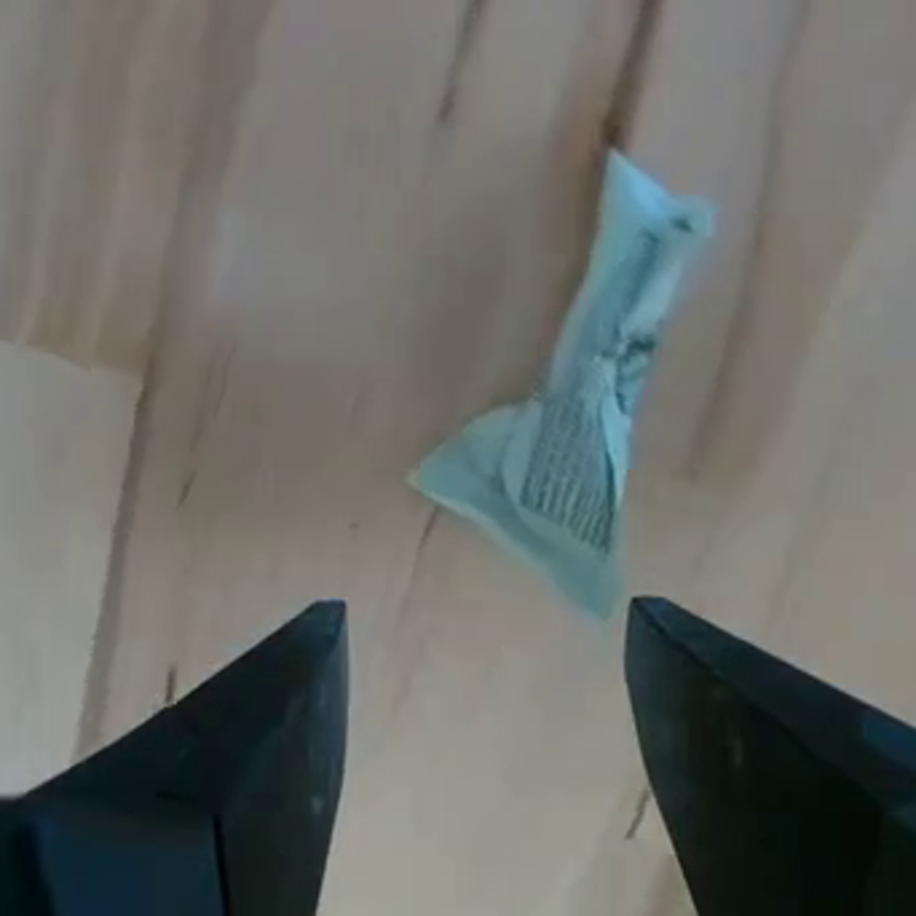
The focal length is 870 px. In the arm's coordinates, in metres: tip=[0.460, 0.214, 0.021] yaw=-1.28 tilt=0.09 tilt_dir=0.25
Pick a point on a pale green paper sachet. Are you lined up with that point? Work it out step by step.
Pale green paper sachet: at (528, 475)
Going straight down, the gripper lands at: (486, 582)
Offset right in the image ≈ 0.004 m
Offset up in the image ≈ 0.018 m
Image right, in the arm's axes = (cos(yaw), sin(yaw)) = (cos(-1.28), sin(-1.28)) = (0.287, -0.958)
Image up, in the arm's axes = (-sin(yaw), cos(yaw)) = (0.958, 0.287)
Move = offset right * image right + offset up * image up = 0.004 * (0.287, -0.958) + 0.018 * (0.958, 0.287) = (0.018, 0.001) m
New position = tip + move = (0.460, 0.214) + (0.018, 0.001) = (0.478, 0.215) m
Distance to move = sqrt(0.018^2 + 0.001^2) = 0.018 m
Lined up (within 0.02 m)? 0.018 < 0.02, so yes
